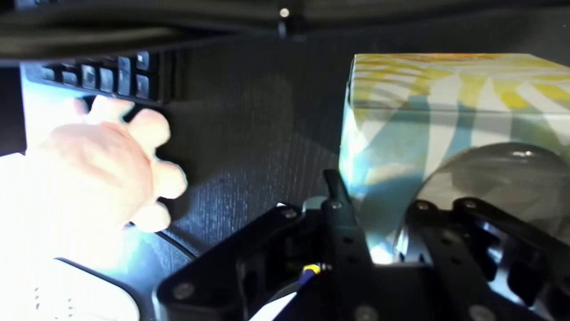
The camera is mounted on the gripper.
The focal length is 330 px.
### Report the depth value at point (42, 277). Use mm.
504 mm.

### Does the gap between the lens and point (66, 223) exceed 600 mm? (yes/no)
No.

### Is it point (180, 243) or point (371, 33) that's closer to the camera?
Point (371, 33).

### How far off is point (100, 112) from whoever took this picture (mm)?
348 mm.

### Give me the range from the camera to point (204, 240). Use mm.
402 mm.

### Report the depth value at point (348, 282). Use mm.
79 mm.

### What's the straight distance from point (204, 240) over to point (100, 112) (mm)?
185 mm.

